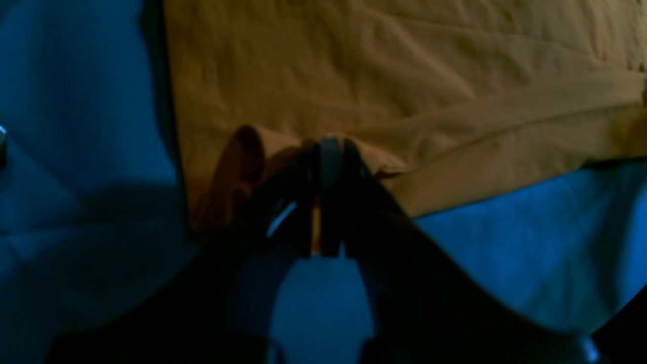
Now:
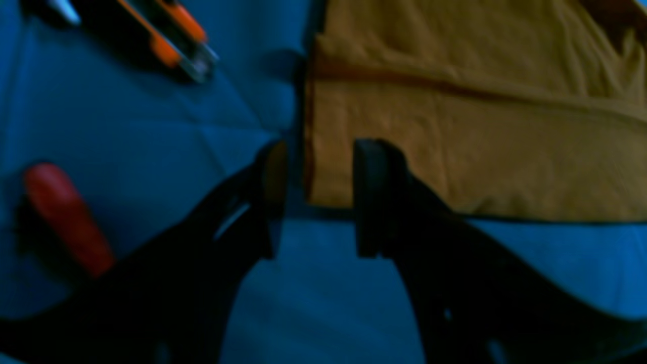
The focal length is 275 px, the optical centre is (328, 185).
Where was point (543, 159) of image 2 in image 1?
[474, 174]
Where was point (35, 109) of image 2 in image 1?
out of view
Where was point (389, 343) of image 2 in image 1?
out of view
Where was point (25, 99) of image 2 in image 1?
out of view
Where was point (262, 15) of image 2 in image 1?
[77, 55]
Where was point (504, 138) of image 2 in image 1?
[430, 160]
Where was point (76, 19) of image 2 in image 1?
out of view
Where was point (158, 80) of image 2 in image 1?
out of view
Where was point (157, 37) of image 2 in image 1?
out of view
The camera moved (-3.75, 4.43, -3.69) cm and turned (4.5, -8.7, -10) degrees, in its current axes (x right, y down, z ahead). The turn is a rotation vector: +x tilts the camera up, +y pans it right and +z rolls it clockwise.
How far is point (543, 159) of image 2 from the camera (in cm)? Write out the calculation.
Same point in image 1: (474, 174)
Lens distortion: small
Without the rotation = (474, 174) rotated by (-4.5, 8.7, 10) degrees = (531, 228)
Disparity in y = 228 − 159 = 69 px
Pixels from centre = 228 − 185 = 43 px
Depth = (focal length × move down − pixels from centre × move ahead) / disparity = (275 × 4.43 − 43 × (-3.69)) / 69 = (1218.25 − (-158.67)) / 69 = 1376.92 / 69 = 20.0 cm
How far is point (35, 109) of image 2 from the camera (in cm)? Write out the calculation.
Same point in image 1: out of view, so can't triangulate
Depth by eye ≈ 14.3 cm
